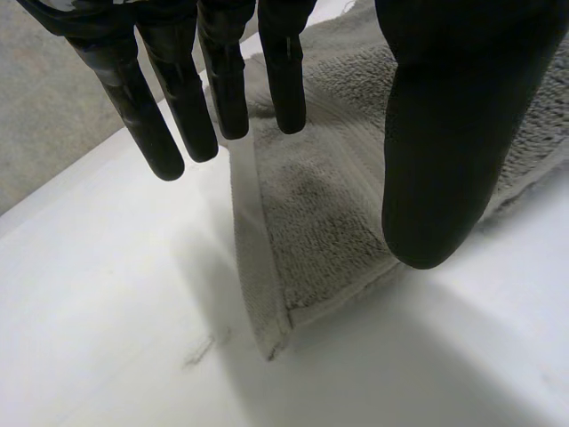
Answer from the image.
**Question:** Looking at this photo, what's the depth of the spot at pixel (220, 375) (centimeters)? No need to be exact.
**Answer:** 15

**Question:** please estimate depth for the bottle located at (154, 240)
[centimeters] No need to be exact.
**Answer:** not in this picture

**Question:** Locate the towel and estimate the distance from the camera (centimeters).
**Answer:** (311, 214), 19 centimeters

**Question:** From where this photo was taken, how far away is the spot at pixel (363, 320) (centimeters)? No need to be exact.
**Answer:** 14

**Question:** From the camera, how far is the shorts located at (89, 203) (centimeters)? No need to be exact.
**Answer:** no shorts visible

